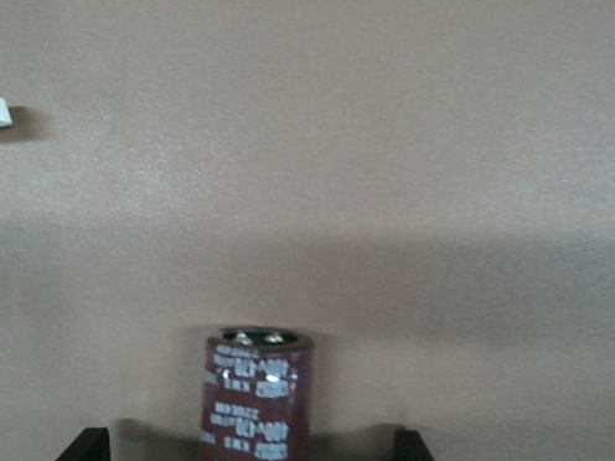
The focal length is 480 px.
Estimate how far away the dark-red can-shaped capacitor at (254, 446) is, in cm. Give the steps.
Physical size ~ 2.8 cm
Endpoints: (200, 444), (307, 449)
Size in pixels = sqrt((307 - 200)**2 + (449 - 444)**2) = 107 px
Distance = focal length * physical size / size in pixels = 480 * 2.8 / 107 = 12.6 cm
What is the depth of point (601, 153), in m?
0.135
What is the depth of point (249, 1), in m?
0.139
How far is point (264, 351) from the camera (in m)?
0.120
